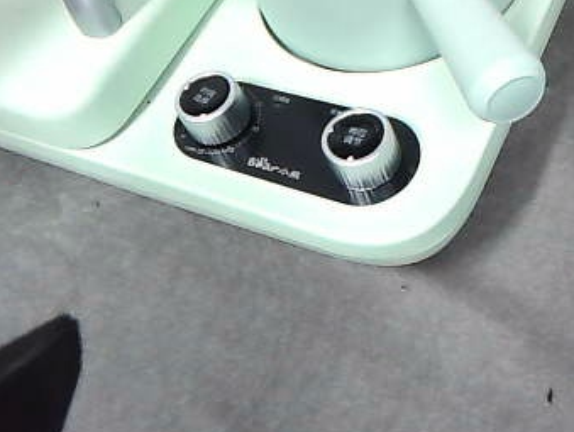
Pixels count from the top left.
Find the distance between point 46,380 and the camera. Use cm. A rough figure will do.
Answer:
12 cm or so.
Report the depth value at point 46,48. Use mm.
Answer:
It's about 413 mm away.
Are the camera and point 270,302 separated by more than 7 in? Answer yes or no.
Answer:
Yes.
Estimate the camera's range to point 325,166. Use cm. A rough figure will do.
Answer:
It's about 35 cm away.
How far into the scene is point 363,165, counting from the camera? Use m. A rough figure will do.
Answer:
Point 363,165 sits about 0.33 m away.
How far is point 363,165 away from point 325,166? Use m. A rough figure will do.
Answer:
~0.03 m
